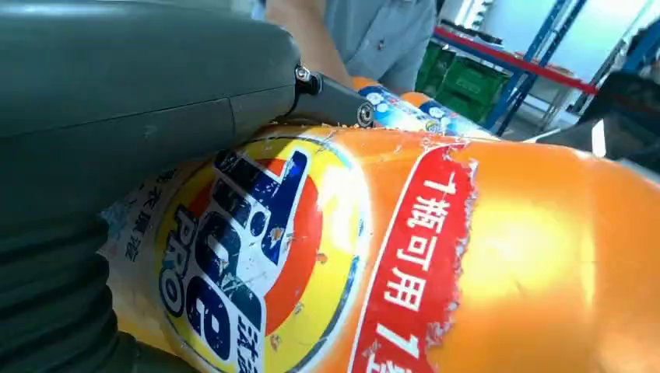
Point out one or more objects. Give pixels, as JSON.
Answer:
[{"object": "torn label", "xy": [258, 257]}]

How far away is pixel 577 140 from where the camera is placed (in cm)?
68.7
